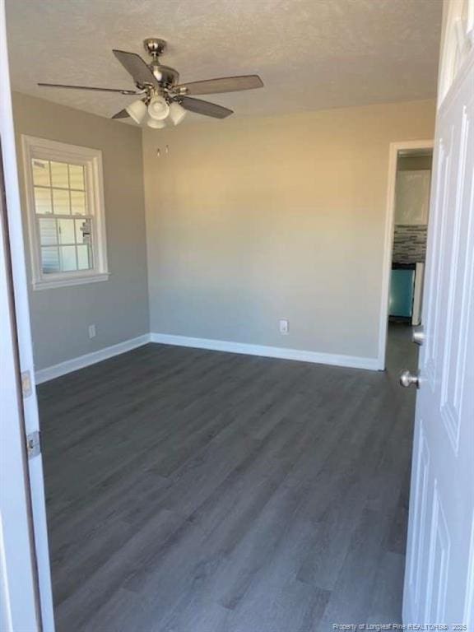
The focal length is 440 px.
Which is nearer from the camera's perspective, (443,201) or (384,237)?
(443,201)

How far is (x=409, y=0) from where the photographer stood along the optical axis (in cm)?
222

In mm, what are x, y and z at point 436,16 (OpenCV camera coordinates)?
(1077, -1615, 2395)

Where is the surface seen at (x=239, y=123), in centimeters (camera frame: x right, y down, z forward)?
(2, -204, 471)

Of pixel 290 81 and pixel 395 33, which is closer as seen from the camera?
pixel 395 33

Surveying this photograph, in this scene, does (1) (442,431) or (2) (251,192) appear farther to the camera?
(2) (251,192)

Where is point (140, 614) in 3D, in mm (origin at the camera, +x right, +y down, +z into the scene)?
(-363, 1118, 1663)

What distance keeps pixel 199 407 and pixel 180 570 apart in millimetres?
1764

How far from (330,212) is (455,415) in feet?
12.4

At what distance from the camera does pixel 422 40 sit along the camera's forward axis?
272cm

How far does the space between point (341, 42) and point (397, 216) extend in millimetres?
4106

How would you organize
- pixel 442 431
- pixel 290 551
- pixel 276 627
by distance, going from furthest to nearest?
pixel 290 551 > pixel 276 627 > pixel 442 431

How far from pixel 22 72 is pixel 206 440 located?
2.98 meters

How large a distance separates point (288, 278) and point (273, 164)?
1.19 meters

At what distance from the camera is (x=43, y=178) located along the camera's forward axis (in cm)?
411

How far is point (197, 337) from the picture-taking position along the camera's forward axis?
540 cm

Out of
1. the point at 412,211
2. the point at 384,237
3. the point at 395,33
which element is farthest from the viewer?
the point at 412,211

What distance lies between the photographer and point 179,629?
160cm

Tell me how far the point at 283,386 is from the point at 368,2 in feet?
9.52

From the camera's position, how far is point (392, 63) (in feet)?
10.2

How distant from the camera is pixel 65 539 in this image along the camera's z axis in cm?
207

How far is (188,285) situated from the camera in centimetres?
534

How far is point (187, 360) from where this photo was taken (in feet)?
16.0
